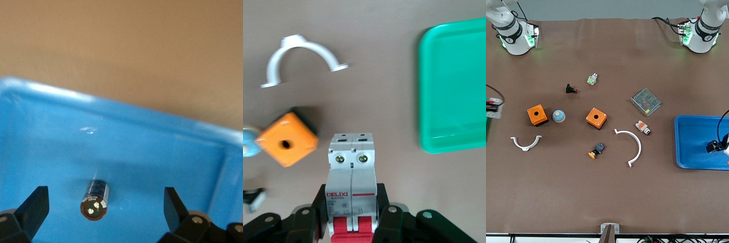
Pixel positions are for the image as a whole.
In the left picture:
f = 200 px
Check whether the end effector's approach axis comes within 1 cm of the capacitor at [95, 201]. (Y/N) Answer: N
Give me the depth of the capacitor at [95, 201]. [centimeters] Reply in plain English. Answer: Estimated at 20.2 cm.
